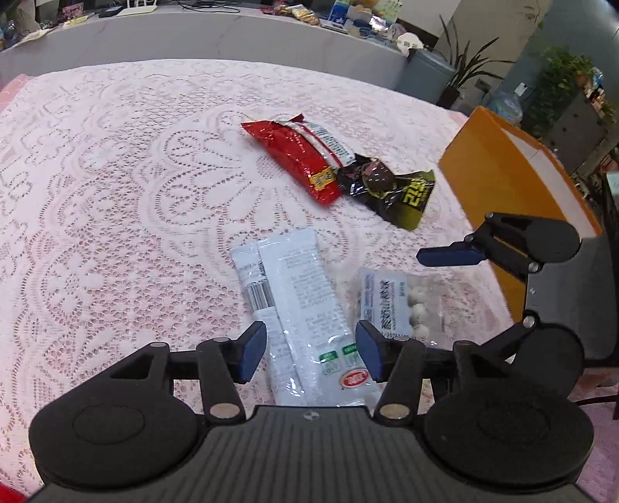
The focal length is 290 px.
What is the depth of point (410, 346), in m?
0.095
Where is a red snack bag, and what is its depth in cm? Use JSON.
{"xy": [304, 147], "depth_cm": 26.2}
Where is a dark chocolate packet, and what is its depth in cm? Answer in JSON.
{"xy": [398, 198], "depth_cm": 26.7}
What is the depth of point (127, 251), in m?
0.184
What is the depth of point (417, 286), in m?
0.246
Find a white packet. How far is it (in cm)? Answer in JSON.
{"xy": [334, 374], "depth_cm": 17.5}
